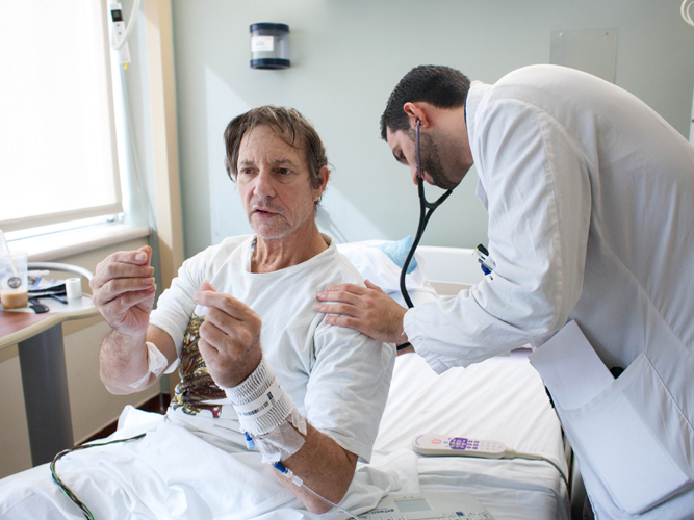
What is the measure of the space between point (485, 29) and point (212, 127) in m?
1.44

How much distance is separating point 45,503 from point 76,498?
53 mm

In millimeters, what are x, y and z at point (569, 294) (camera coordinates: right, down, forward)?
(377, 59, 930)

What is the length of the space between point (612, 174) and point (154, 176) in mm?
2406

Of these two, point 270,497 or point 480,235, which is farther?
point 480,235

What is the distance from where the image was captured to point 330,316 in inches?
44.5

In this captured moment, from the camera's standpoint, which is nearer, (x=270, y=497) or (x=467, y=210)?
(x=270, y=497)

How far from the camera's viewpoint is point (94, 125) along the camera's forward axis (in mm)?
2653

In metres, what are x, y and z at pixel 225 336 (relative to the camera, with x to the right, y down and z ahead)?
(-0.19, 0.12, 0.84)

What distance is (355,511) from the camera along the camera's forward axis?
1.10 metres

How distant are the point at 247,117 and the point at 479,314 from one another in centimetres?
69

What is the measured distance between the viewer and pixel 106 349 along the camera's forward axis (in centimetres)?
119

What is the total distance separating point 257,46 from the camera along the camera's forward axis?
2.60 meters

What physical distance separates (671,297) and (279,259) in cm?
80

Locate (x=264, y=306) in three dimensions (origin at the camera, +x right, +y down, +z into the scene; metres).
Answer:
(-0.18, 0.10, 1.23)

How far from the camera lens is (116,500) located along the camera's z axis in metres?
1.07

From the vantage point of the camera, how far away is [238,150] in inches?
50.5

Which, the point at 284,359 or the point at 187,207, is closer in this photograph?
the point at 284,359

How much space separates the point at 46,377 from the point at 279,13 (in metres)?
1.97

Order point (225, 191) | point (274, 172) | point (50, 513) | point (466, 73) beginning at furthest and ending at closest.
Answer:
point (225, 191) → point (466, 73) → point (274, 172) → point (50, 513)

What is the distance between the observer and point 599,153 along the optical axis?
0.96 metres

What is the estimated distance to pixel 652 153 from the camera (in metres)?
0.94

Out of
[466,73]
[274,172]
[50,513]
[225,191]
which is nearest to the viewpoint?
[50,513]
